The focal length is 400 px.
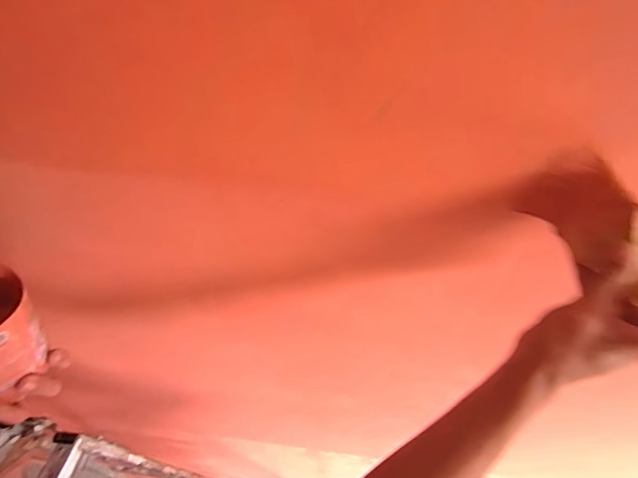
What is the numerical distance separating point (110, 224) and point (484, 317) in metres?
0.455

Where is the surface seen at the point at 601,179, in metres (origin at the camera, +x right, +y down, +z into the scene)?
(0.208, -0.044, 0.278)

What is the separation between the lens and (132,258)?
1.731 feet

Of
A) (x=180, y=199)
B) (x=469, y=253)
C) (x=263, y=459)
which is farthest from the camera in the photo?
(x=263, y=459)

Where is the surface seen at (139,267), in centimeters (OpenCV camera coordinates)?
(-22.9, 3.8, 54.0)

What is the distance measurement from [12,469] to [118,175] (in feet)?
2.407

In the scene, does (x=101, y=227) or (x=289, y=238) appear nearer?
(x=289, y=238)

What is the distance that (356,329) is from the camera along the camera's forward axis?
0.563 meters

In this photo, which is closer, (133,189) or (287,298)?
(133,189)

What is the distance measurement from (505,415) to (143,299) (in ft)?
1.646

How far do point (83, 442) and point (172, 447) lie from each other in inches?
30.25

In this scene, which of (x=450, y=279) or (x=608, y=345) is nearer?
(x=608, y=345)

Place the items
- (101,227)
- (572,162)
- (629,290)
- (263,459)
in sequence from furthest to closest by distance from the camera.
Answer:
(263,459), (101,227), (572,162), (629,290)

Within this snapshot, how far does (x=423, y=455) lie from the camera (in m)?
0.314

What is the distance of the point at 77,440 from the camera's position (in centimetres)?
61.1

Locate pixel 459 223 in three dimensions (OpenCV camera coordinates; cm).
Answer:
(13.2, -1.4, 36.3)

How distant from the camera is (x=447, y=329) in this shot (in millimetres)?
527

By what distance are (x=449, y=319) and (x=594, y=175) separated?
0.897 feet

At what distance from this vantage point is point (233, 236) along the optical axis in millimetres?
448

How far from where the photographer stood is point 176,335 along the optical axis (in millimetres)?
671

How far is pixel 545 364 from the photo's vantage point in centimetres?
27.9

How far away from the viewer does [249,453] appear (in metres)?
1.330
